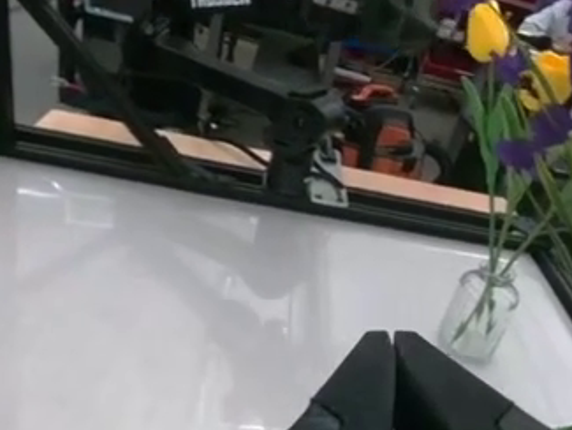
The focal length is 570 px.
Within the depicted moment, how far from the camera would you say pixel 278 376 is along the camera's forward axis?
0.497m

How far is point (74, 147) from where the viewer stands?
0.776m

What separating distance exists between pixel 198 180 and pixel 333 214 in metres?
0.182

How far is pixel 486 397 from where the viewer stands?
0.073m

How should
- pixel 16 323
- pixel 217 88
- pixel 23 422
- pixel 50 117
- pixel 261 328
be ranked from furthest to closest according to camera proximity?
pixel 50 117 > pixel 217 88 > pixel 261 328 > pixel 16 323 > pixel 23 422

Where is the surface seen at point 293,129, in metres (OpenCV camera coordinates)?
(0.011, -0.103, 0.706)

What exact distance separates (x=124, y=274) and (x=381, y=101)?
181.2cm

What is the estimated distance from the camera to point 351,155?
223.7cm

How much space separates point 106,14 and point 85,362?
2405 millimetres

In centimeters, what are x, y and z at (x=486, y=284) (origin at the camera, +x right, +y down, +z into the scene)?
(19.8, 6.8, 54.1)

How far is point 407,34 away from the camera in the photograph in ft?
1.772

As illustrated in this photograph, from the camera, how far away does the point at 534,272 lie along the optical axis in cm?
74.5

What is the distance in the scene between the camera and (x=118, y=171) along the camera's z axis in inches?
29.44

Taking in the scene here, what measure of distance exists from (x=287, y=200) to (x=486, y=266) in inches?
11.48

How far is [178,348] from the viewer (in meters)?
0.505

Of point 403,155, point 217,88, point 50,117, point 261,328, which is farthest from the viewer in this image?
point 403,155

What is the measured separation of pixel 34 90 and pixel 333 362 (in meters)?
2.808

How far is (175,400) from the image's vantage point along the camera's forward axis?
1.487 ft

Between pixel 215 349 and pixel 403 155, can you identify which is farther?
pixel 403 155

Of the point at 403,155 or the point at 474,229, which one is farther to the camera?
the point at 403,155

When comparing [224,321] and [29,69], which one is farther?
[29,69]

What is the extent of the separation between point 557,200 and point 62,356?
0.391 m

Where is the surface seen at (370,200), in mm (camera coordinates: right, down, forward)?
(122, -21, 809)
